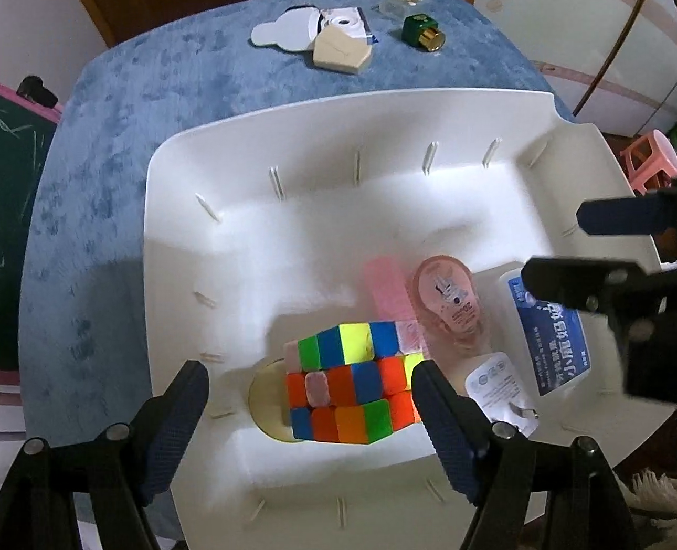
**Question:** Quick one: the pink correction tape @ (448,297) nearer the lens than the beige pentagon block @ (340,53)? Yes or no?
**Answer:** yes

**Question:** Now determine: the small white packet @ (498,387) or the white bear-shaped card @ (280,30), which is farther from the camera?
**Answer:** the white bear-shaped card

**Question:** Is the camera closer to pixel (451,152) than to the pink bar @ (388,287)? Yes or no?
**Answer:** no

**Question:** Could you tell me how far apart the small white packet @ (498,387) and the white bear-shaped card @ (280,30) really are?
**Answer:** 37.7 cm

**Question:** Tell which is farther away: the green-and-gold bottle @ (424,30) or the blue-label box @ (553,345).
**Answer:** the green-and-gold bottle

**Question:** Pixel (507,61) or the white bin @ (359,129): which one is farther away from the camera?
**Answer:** pixel (507,61)

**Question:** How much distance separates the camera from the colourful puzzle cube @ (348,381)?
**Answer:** 13.2 cm

